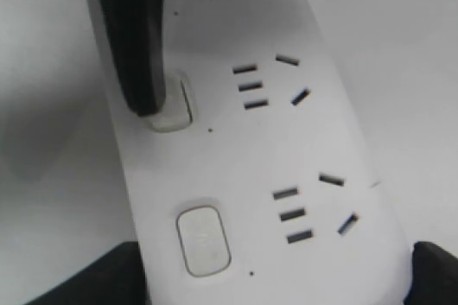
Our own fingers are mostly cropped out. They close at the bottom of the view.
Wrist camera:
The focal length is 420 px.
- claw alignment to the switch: left 1.9cm; up 2.5cm
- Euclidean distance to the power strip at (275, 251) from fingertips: 2.3cm
